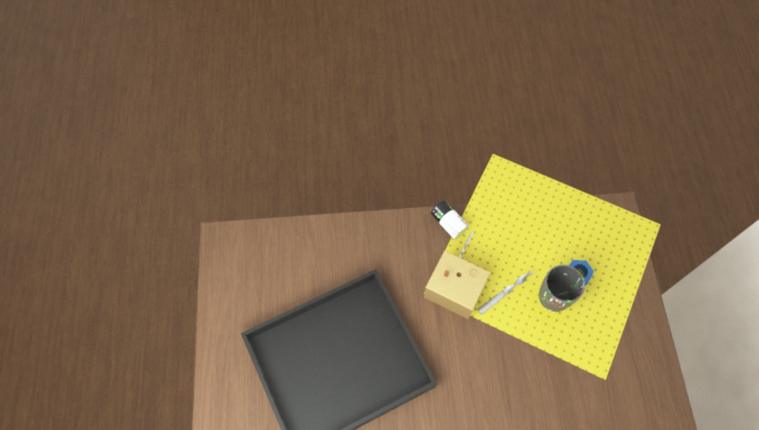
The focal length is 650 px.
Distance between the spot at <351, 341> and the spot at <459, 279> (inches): 7.8 inches
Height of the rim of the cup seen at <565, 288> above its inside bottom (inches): 2.6 inches
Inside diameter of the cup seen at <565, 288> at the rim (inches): 2.2 inches
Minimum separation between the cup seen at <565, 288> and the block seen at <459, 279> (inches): 3.2 inches
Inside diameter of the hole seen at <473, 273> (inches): 0.6 inches
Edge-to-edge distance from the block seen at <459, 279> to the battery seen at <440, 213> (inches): 1.6 inches
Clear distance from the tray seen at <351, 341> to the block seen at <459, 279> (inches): 2.0 inches
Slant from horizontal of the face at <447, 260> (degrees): 0°
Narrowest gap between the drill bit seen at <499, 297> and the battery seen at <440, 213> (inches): 4.5 inches
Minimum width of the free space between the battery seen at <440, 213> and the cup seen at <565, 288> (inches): 5.9 inches
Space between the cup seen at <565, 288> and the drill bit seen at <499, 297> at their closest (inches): 0.8 inches
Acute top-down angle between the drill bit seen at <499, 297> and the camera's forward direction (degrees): 54°
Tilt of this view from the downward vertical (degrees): 25°
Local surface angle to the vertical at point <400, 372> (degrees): 90°
